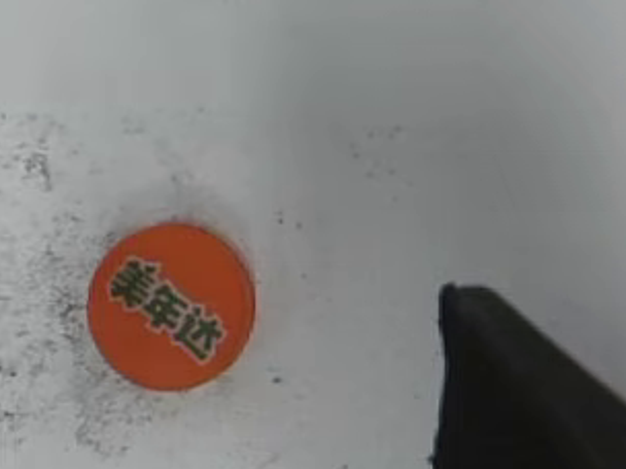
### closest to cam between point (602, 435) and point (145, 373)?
point (602, 435)

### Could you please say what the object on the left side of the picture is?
A round orange cap with Chinese characters

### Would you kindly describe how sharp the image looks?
Somewhat soft and blurry

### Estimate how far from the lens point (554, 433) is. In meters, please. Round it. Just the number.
0.09

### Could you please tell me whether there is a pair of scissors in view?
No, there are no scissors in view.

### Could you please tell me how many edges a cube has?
Twelve edges

